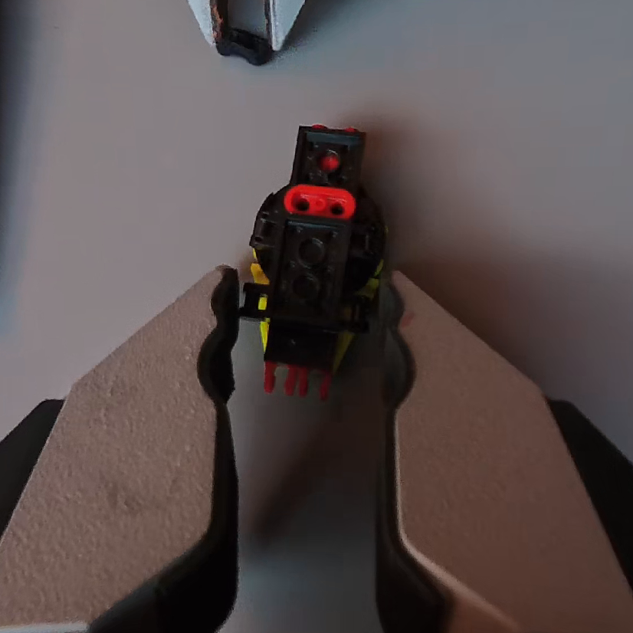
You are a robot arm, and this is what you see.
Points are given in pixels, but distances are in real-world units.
Between the spot at pixel (271, 333) and the spot at pixel (458, 553), the distance is 7.6 centimetres.
Between the spot at pixel (401, 282) and the spot at pixel (458, 553), the one that comes first in depth is the spot at pixel (458, 553).
The segment joining the spot at pixel (169, 611) and the spot at pixel (401, 282) has a length of 7.7 centimetres.
The z-distance from the camera to the spot at pixel (271, 333) is 13.8 centimetres.
